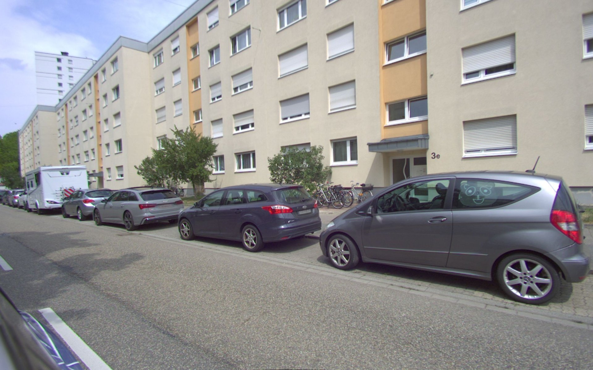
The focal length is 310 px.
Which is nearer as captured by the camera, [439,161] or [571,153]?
[571,153]

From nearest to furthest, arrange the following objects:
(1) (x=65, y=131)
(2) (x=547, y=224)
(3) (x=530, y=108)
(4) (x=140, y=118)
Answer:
(2) (x=547, y=224)
(3) (x=530, y=108)
(4) (x=140, y=118)
(1) (x=65, y=131)

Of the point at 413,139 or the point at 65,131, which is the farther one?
the point at 65,131

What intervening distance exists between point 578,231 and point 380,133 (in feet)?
37.2

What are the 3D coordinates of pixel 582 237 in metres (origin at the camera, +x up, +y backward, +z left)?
(-0.58, -3.42, -3.22)

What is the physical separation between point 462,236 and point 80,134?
52.6 meters

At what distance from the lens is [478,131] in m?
11.7

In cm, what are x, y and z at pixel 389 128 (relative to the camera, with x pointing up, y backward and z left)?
(254, -1434, -456)

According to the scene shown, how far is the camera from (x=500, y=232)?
377 centimetres

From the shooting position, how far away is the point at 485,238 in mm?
3871

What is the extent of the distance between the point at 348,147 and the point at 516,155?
7104 mm

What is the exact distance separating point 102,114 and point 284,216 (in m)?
38.5

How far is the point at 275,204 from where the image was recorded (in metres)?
6.52

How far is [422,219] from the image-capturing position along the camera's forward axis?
4.36 m

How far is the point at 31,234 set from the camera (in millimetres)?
10532

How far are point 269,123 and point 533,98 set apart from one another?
44.0ft

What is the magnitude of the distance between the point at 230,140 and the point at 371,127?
38.2ft

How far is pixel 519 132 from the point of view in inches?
422

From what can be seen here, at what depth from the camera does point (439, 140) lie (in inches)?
493

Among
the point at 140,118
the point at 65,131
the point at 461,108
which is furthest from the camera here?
the point at 65,131

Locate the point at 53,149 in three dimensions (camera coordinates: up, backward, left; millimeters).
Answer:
(6241, -56863, 43905)

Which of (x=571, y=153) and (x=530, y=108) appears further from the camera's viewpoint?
(x=530, y=108)

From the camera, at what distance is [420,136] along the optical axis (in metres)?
13.3
